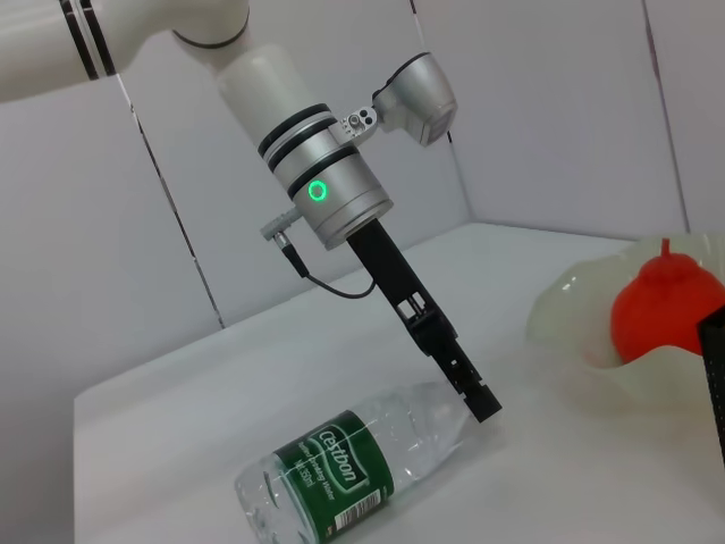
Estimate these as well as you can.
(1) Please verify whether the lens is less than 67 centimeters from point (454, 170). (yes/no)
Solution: No.
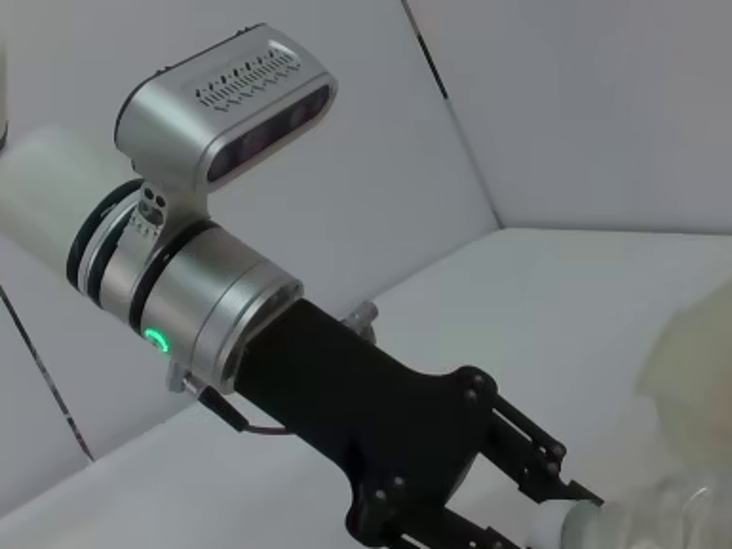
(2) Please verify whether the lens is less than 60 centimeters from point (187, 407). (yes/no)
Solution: No.
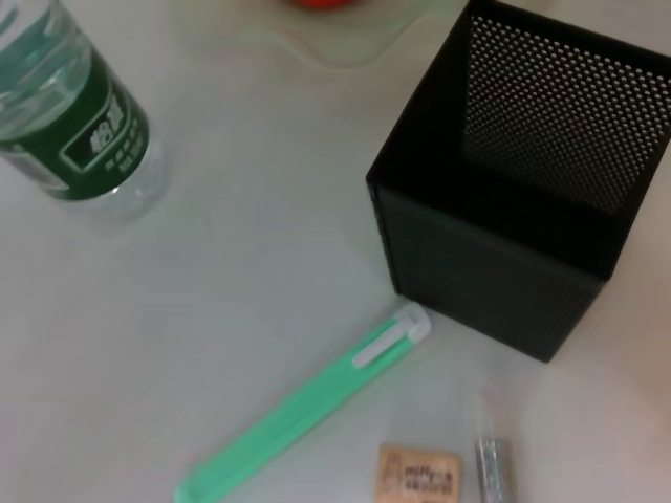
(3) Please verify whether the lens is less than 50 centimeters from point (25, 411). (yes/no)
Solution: Yes.
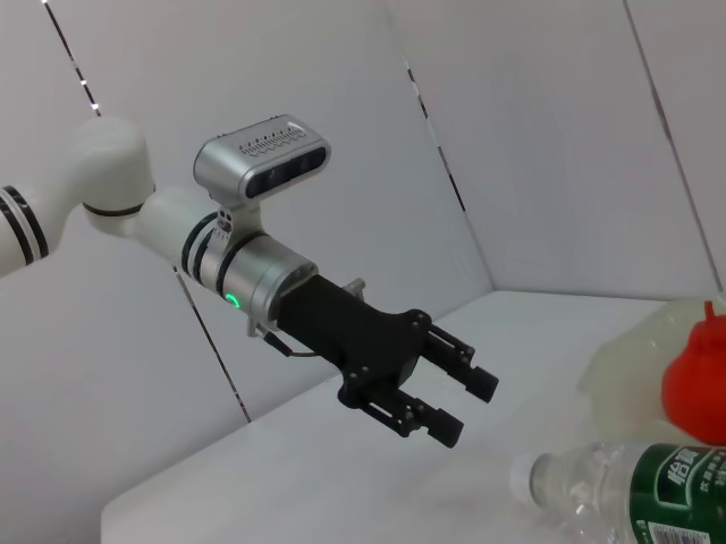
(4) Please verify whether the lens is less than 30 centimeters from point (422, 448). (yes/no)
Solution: No.
